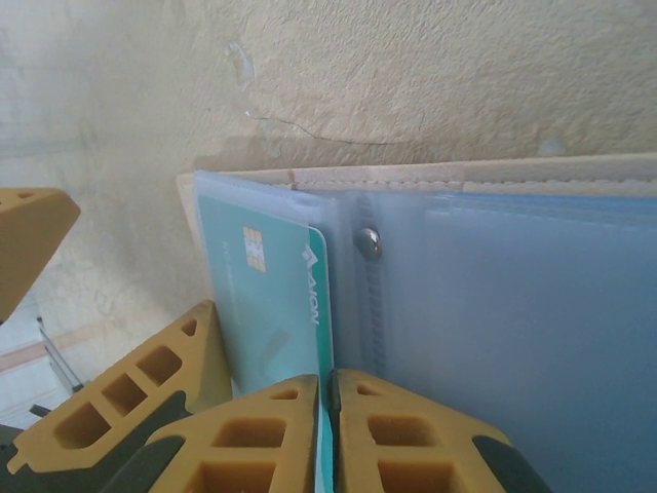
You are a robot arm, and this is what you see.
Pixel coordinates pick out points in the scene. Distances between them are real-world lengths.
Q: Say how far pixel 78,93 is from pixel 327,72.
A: I'd say 18.6 centimetres.
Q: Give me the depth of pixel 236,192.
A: Pixel 236,192 sits about 9.9 centimetres away.
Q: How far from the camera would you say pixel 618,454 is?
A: It's roughly 6.5 centimetres from the lens.
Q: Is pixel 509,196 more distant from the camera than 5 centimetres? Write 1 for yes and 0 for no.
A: 1
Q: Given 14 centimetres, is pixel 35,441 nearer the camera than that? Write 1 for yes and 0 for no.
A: 1
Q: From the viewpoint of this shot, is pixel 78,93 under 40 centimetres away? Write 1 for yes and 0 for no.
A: 1
